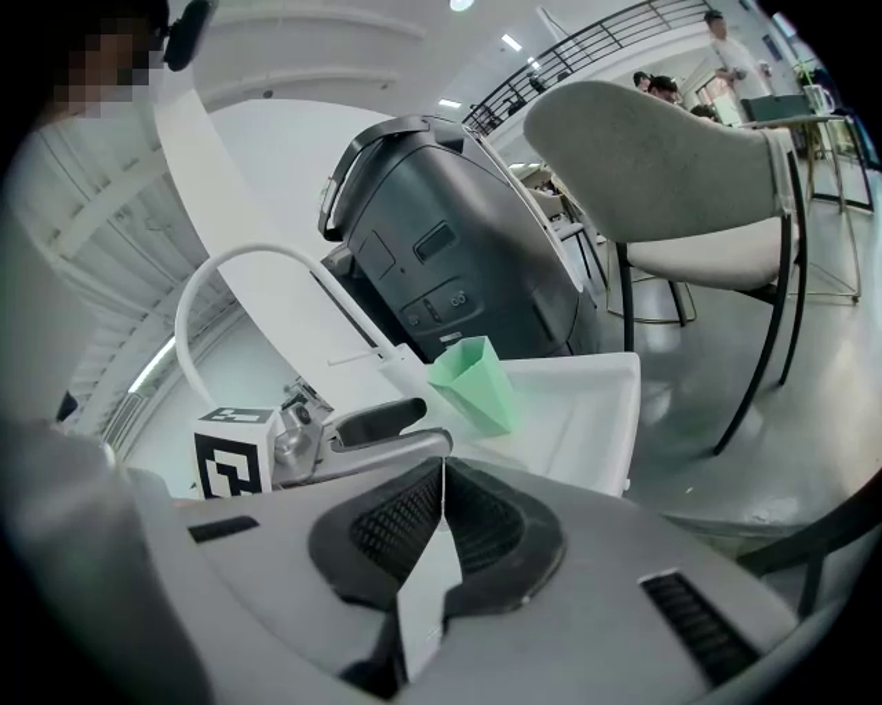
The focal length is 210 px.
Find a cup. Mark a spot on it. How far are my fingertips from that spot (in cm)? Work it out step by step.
Where the fingertips would meet: at (430, 450), depth ≈ 10.7 cm
Cup: at (476, 384), depth ≈ 16.8 cm
Ahead = object depth - fingertip depth = 16.8 - 10.7 = 6.1 cm
Right of the fingertips ≈ 3.4 cm
Down from the fingertips ≈ -2.7 cm
Distance = √(ahead² + right² + down²) = √(6.1² + 3.4² + (-2.7)²) = 7.5 cm
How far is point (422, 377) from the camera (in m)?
0.289
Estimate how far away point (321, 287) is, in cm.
61.5
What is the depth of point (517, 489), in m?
0.069
